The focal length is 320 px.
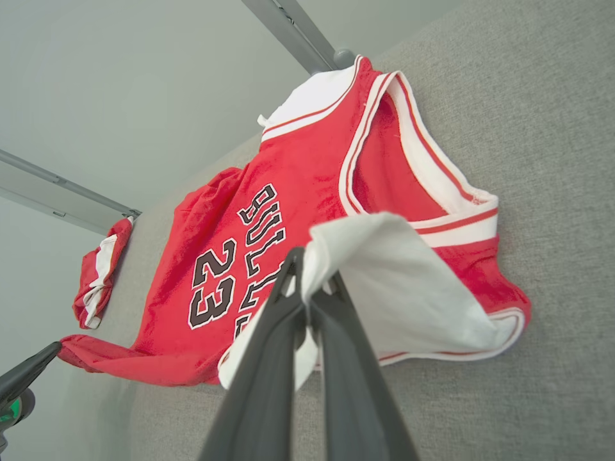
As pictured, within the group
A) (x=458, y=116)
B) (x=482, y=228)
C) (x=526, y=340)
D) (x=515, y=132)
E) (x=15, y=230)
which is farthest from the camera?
(x=15, y=230)

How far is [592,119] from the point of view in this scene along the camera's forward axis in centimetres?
17.2

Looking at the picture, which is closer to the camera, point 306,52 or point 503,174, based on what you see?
point 503,174

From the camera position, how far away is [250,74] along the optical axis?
0.70 metres

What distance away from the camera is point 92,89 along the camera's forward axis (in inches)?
29.80

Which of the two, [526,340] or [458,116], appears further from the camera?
[458,116]

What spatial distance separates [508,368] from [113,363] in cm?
32.0

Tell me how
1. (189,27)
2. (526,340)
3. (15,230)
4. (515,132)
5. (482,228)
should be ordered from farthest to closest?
1. (15,230)
2. (189,27)
3. (515,132)
4. (482,228)
5. (526,340)

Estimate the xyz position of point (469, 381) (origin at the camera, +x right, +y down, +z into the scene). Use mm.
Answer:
(80, 75, 159)

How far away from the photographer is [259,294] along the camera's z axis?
0.27m

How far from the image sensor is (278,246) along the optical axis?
0.28 meters

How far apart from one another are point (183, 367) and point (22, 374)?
0.660ft

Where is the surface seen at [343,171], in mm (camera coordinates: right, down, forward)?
(29, -47, 255)

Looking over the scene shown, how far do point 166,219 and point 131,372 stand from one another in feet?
0.88

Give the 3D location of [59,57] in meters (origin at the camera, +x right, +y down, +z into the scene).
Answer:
(-0.566, -0.395, 0.681)

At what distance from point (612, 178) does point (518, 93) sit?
0.266 feet

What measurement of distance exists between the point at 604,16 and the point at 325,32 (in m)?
0.52

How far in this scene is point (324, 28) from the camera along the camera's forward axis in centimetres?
61.2

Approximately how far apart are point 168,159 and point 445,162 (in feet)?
3.11

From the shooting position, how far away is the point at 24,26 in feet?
2.02

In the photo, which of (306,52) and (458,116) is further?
(306,52)

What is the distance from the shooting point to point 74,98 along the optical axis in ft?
2.58

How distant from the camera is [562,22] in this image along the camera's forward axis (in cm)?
20.7
